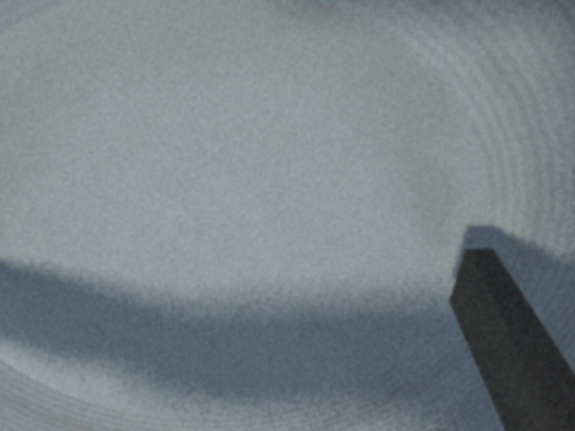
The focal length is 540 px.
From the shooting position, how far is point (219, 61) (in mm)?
89

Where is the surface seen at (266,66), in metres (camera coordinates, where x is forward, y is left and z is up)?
(0.090, 0.004, 0.025)

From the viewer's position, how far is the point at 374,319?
0.135 metres

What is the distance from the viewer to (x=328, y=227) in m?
0.114

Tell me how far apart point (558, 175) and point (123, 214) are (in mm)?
83

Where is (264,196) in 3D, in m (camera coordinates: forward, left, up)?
(0.108, 0.005, 0.004)

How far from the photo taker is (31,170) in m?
0.098

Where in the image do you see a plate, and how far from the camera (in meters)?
(223, 175), 0.103 meters

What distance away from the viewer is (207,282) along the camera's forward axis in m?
0.121

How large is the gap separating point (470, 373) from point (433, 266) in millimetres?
37

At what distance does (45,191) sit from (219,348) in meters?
0.060

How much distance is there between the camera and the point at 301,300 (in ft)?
0.419

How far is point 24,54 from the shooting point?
0.275 feet

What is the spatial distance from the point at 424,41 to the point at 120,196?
0.062 meters

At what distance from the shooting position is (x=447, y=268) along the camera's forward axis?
0.125 m
